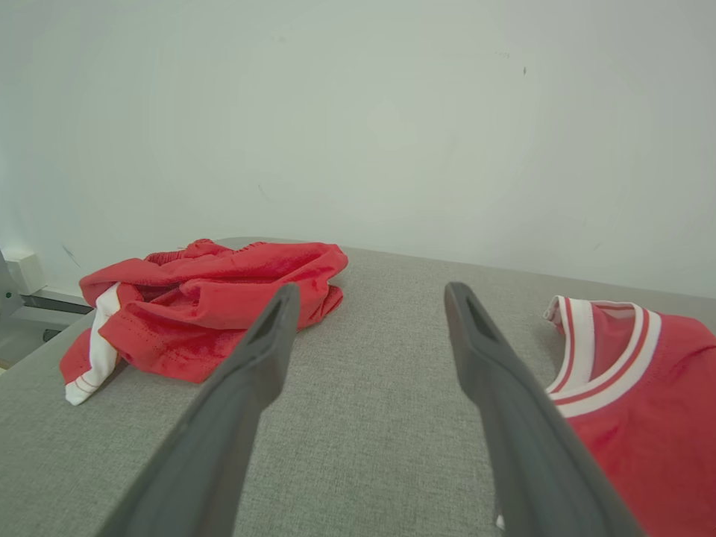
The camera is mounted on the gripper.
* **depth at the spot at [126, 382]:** 26.4 cm
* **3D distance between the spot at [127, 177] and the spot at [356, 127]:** 45.2 cm
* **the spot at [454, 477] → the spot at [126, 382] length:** 23.7 cm
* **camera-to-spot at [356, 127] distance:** 59.2 cm
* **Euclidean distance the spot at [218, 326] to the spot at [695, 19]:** 69.4 cm
